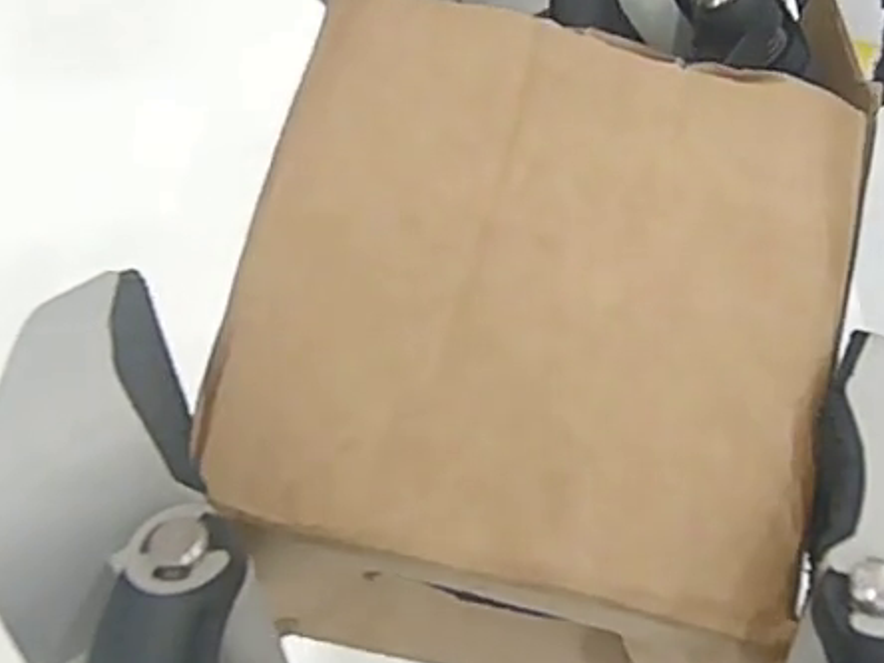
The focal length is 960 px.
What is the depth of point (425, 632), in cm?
12.0
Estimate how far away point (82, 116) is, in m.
0.460
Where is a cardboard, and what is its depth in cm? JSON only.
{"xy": [514, 389], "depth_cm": 10.8}
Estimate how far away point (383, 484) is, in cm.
10.3
